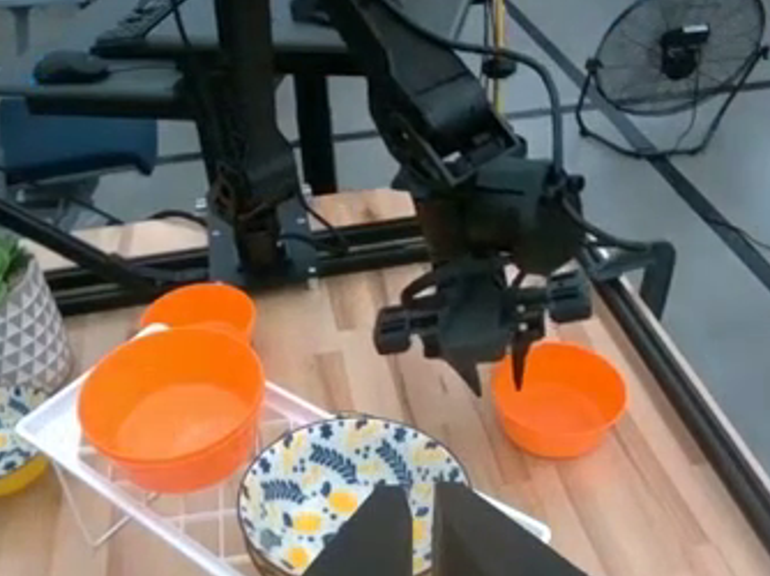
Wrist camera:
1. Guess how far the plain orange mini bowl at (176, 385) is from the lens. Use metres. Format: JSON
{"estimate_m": 0.53}
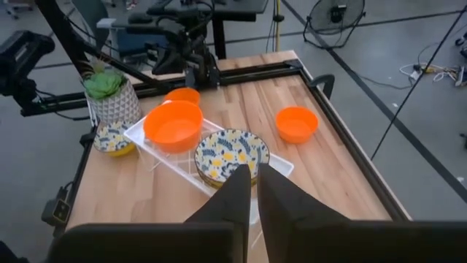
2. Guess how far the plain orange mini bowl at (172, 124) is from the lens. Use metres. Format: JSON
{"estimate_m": 0.52}
